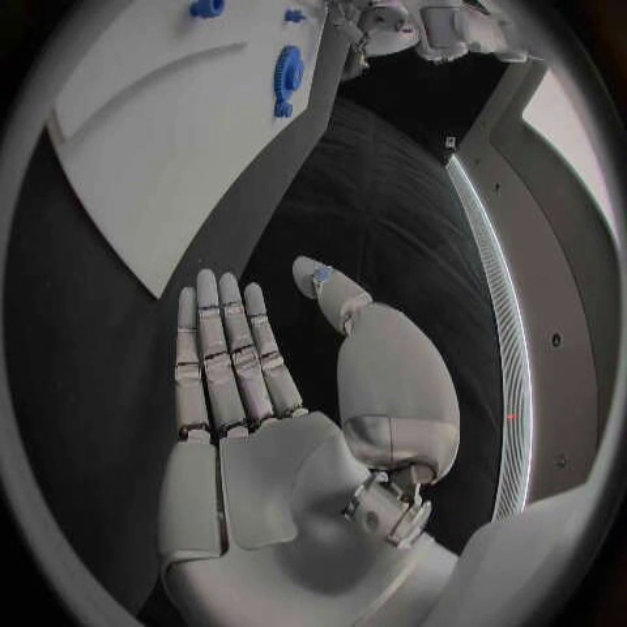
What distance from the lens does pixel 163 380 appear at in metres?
0.154

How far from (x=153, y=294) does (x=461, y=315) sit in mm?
1640

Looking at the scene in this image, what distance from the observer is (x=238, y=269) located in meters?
0.299

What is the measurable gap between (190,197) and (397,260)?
107.3 cm

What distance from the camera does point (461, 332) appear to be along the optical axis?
3.339 feet

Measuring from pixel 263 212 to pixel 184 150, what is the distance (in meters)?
0.239

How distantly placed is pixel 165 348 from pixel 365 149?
1.757 m

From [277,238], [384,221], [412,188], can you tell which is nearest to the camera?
[277,238]

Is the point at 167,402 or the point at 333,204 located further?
the point at 333,204

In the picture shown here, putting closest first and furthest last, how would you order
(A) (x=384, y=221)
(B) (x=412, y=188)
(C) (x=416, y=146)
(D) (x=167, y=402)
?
(D) (x=167, y=402), (A) (x=384, y=221), (B) (x=412, y=188), (C) (x=416, y=146)

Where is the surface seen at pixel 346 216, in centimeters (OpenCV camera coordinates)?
(21.6, -43.6, 92.9)

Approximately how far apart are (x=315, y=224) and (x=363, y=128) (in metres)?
1.464

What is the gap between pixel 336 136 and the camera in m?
1.190

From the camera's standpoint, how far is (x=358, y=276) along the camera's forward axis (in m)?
0.832

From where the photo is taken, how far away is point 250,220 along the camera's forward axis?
0.277 metres

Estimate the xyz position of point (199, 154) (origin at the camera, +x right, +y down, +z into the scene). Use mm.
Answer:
(-91, -106, 108)

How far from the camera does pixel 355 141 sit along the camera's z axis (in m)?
1.265

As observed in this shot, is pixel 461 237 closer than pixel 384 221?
No

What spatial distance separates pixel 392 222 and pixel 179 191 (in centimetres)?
123.0

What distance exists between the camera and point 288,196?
839 millimetres

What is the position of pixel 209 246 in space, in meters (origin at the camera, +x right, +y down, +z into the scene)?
(-0.118, -0.063, 0.186)

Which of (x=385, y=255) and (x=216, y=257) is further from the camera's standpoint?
(x=385, y=255)

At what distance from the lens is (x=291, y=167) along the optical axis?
1.285 ft
